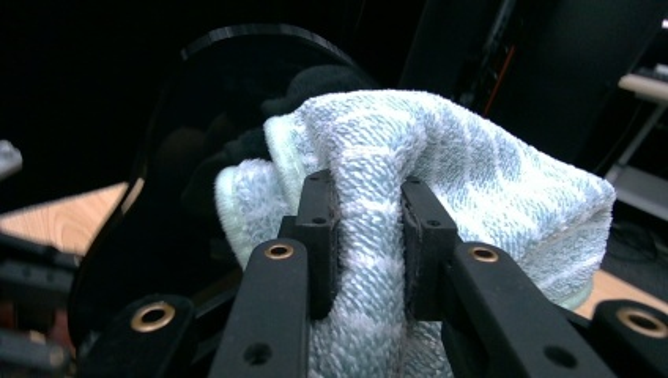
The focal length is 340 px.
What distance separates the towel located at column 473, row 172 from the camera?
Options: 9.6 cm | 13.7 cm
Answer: 13.7 cm
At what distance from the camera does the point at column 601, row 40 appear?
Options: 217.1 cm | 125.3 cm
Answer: 125.3 cm
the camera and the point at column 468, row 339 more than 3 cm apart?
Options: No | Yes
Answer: Yes
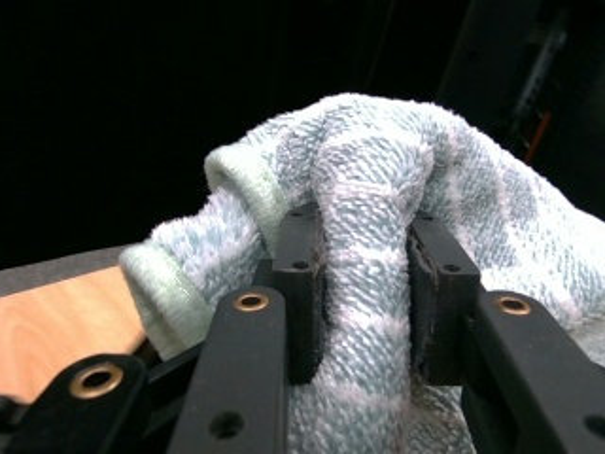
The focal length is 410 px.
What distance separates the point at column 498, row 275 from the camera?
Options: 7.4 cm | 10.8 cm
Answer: 10.8 cm
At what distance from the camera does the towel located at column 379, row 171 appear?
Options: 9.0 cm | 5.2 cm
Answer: 9.0 cm
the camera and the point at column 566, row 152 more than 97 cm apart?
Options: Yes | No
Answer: Yes
